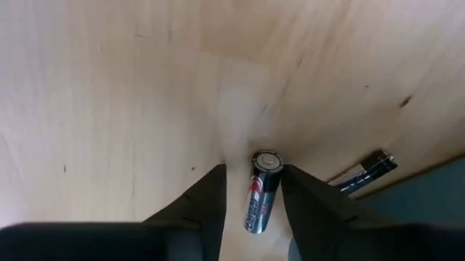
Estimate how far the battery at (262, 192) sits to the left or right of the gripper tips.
right: 0.3 cm
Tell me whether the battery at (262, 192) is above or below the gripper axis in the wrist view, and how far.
down: 0.9 cm
